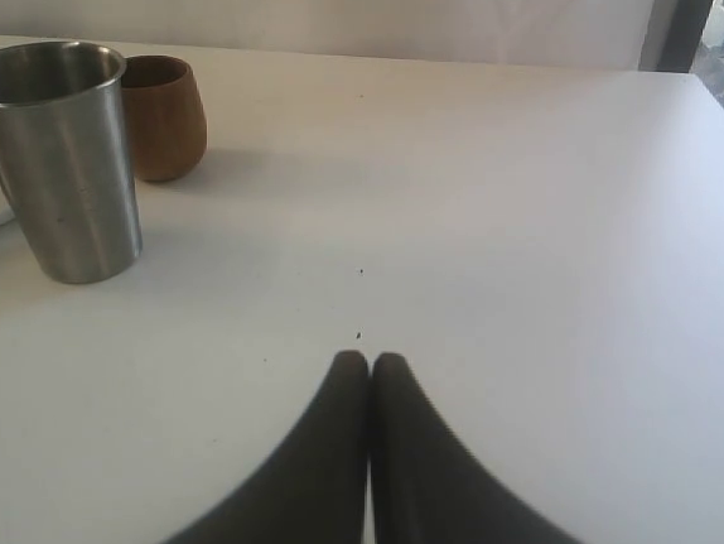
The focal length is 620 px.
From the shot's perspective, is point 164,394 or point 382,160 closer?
point 164,394

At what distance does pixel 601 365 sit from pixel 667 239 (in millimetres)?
142

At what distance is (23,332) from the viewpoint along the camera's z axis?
13.16 inches

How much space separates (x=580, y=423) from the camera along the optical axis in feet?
0.967

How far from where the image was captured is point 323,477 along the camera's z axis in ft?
0.248

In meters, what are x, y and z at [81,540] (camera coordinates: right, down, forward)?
(-0.108, 0.103, 0.246)

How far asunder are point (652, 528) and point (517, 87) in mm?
473

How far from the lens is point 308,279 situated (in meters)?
0.374

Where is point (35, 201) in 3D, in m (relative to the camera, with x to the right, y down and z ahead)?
(-0.169, -0.037, 0.323)

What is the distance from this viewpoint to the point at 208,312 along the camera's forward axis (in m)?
0.350

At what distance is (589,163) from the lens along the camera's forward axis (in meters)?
0.500

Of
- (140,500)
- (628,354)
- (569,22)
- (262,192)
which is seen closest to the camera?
(140,500)

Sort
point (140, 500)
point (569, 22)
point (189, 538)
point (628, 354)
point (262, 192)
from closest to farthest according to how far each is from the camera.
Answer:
point (189, 538) < point (140, 500) < point (628, 354) < point (262, 192) < point (569, 22)

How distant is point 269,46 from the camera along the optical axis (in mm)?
701

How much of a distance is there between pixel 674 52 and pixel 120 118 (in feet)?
2.119

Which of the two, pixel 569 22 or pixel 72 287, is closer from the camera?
pixel 72 287

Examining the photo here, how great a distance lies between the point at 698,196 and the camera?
463mm

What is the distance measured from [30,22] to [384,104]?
444mm

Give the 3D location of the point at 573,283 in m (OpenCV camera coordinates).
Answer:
(0.128, 0.007, 0.378)

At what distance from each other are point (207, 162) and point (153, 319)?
7.22 inches

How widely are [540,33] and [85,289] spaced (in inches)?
20.82

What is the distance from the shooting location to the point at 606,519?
25.7cm

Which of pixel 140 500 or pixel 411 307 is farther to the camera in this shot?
pixel 411 307
